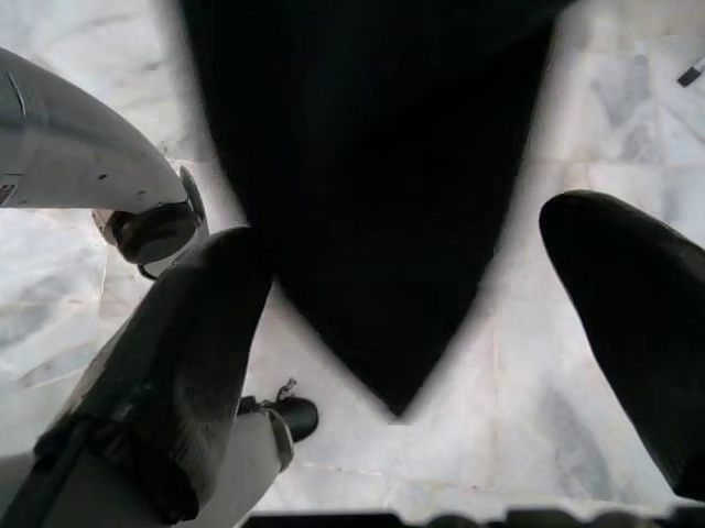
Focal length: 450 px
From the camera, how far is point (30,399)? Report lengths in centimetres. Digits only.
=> 70
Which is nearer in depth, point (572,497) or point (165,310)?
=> point (165,310)
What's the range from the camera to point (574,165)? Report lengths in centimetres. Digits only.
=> 81
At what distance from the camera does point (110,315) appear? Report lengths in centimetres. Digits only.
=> 73
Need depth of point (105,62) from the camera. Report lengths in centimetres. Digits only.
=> 85
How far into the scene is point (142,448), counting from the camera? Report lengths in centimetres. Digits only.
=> 7
